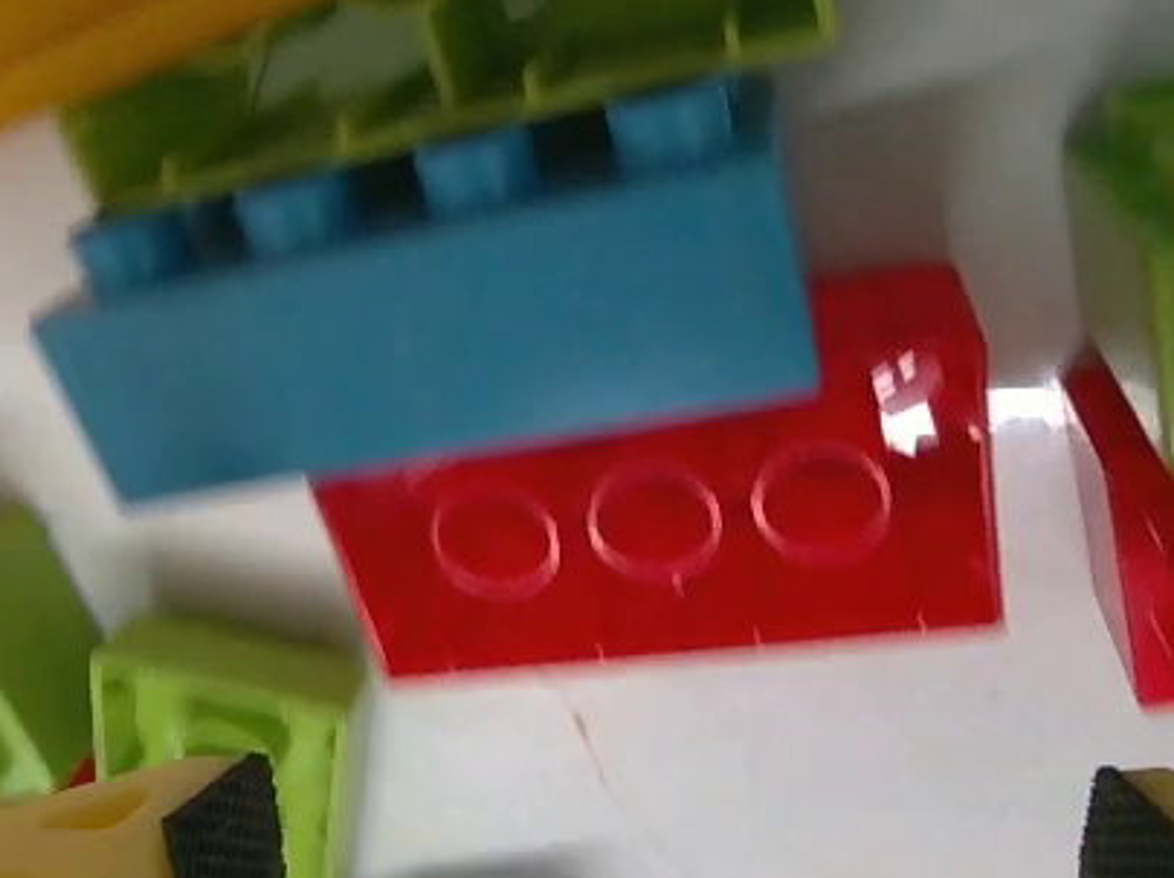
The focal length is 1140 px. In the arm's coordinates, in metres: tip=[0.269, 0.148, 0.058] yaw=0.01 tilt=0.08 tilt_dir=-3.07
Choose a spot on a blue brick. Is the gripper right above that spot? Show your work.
Blue brick: pixel (427, 323)
Spot straight below the gripper: (703, 631)
Offset right in the picture ≈ -0.022 m
Offset up in the picture ≈ 0.037 m
Picture right, in the arm's axes = (cos(yaw), sin(yaw)) = (cos(0.01), sin(0.01)) = (1.000, 0.010)
Picture up, in the arm's axes = (-sin(yaw), cos(yaw)) = (-0.010, 1.000)
Move = offset right × picture right + offset up × picture up = -0.022 × (1.000, 0.010) + 0.037 × (-0.010, 1.000) = (-0.022, 0.037) m
Goal = tip + move = (0.269, 0.148) + (-0.022, 0.037) = (0.247, 0.185) m
Length of the move = √((-0.022)² + 0.037²) = 0.043 m
Lined up (within 0.02 m)? 0.043 ≥ 0.02, so no
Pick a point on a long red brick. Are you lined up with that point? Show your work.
Long red brick: pixel (673, 476)
Spot straight below the gripper: (703, 631)
Offset right in the picture ≈ -0.003 m
Offset up in the picture ≈ 0.018 m
Picture right, in the arm's axes = (cos(yaw), sin(yaw)) = (cos(0.01), sin(0.01)) = (1.000, 0.010)
Picture up, in the arm's axes = (-sin(yaw), cos(yaw)) = (-0.010, 1.000)
Move = offset right × picture right + offset up × picture up = -0.003 × (1.000, 0.010) + 0.018 × (-0.010, 1.000) = (-0.003, 0.018) m
Goal = tip + move = (0.269, 0.148) + (-0.003, 0.018) = (0.266, 0.166) m
Length of the move = √((-0.003)² + 0.018²) = 0.018 m
Lined up (within 0.02 m)? 0.018 < 0.02, so yes
